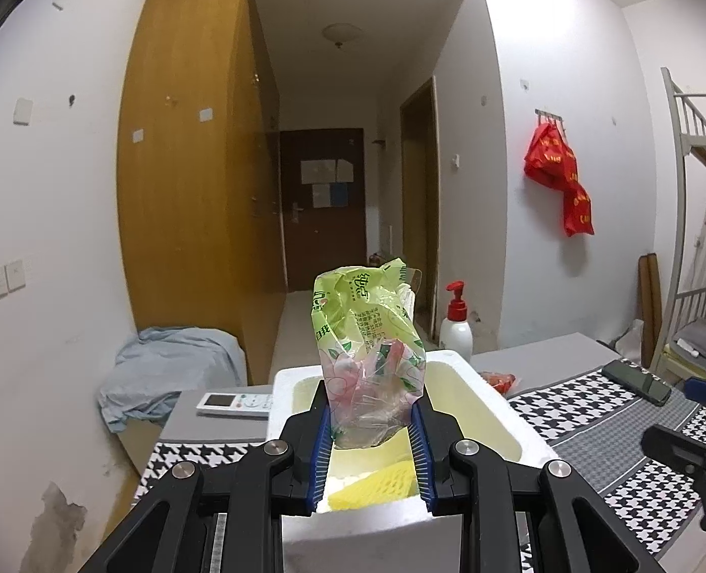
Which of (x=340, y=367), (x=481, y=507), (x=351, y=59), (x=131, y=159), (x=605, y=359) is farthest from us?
(x=351, y=59)

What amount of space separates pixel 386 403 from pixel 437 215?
2.203m

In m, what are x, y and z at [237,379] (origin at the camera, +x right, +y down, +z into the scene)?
(-0.519, 0.406, 1.276)

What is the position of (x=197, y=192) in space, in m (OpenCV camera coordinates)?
(-0.687, -0.423, 1.205)

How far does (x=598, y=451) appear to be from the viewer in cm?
28.0

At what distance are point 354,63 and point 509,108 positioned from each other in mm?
2145

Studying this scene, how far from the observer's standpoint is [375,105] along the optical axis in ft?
11.566

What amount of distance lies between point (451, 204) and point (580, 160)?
2.936 feet

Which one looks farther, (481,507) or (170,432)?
(170,432)

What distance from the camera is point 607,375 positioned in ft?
1.442

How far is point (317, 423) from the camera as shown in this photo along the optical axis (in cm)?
8.9

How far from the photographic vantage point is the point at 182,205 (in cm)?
120.8

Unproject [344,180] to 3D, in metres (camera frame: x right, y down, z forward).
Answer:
(-0.120, -1.323, 3.746)

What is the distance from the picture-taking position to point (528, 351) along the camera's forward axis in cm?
58.9

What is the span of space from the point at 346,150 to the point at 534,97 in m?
2.753

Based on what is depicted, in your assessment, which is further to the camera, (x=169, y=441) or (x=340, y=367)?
(x=169, y=441)

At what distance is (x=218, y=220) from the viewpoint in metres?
1.253

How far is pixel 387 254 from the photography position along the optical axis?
3.589 metres

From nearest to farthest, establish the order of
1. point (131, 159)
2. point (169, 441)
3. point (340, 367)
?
1. point (340, 367)
2. point (169, 441)
3. point (131, 159)

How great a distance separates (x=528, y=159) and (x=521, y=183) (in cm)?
13.3

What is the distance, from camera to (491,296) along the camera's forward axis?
153.5 centimetres

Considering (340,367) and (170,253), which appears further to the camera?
(170,253)

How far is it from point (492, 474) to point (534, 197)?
1604 millimetres
